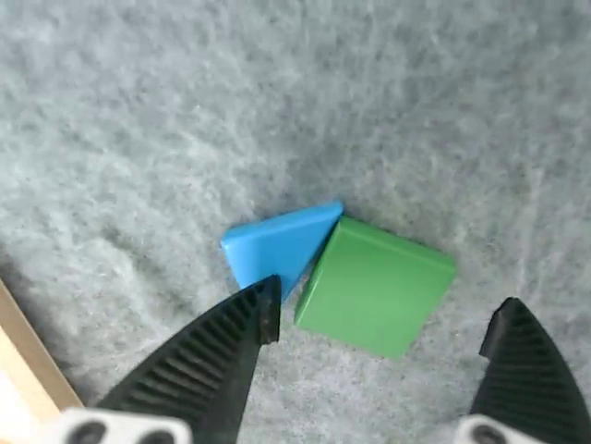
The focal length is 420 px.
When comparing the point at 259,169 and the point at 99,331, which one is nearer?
the point at 259,169

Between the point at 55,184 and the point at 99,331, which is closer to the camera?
the point at 55,184

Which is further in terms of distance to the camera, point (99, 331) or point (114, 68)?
point (99, 331)

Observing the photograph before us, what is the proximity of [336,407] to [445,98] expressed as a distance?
0.11m

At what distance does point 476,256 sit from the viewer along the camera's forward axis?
12.2cm

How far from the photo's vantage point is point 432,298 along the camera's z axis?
0.12 metres

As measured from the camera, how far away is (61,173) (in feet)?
0.38

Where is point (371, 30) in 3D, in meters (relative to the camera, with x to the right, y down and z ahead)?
(0.016, -0.045, 0.098)

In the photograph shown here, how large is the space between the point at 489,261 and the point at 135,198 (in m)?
0.10

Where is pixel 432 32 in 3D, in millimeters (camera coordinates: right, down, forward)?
(30, -44, 98)

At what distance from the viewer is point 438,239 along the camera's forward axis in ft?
0.39

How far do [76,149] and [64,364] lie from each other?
7.8cm

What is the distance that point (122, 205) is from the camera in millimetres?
118

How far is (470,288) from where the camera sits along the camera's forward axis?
126mm

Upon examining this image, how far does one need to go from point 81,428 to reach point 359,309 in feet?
0.24

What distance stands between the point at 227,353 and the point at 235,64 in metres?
0.07

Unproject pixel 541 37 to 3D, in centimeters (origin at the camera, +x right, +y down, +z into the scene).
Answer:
(5.6, -4.3, 9.8)

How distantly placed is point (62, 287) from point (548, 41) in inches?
5.92

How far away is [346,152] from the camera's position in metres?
0.11

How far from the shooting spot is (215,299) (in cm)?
13.0

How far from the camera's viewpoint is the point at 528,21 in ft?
0.32
